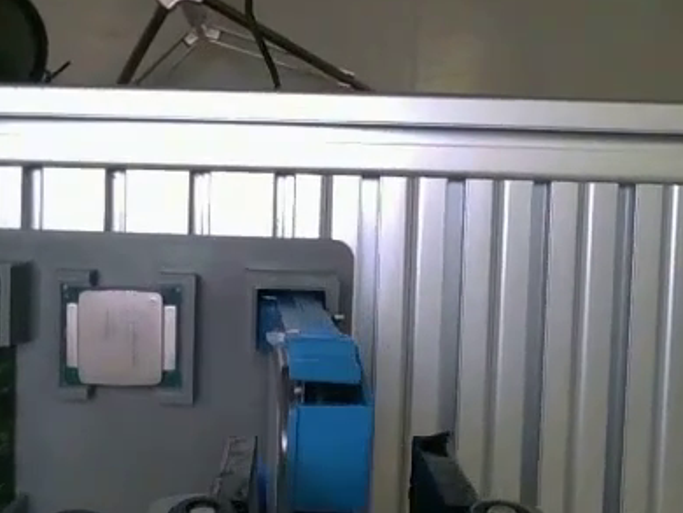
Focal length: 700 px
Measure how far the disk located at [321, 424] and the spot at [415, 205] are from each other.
18.1cm.
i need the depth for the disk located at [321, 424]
16.6cm.
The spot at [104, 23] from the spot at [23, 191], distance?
89.1cm.
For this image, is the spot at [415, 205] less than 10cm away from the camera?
No.
